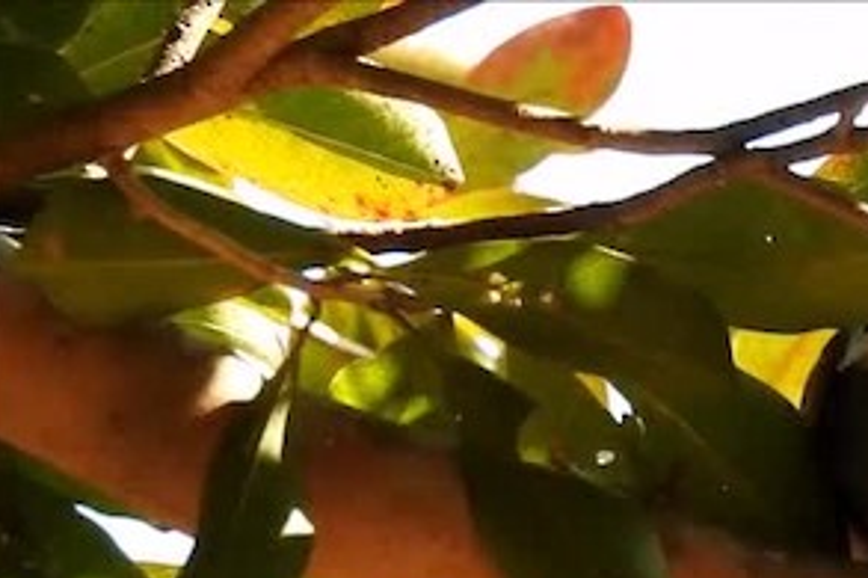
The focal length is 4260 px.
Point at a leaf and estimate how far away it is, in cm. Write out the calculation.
Location: (653, 374)
Opposite edges: (484, 247), (833, 529)
Span in pixels = √((833 - 484)² + (529 - 247)²) = 449 px
Actual span ≈ 10.5 cm
Depth = focal length × actual span / span in pixels = 4260 × 10.5 / 449 = 99.6 cm
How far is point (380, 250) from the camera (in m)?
1.000
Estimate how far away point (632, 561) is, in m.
0.964
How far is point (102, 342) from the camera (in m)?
0.944
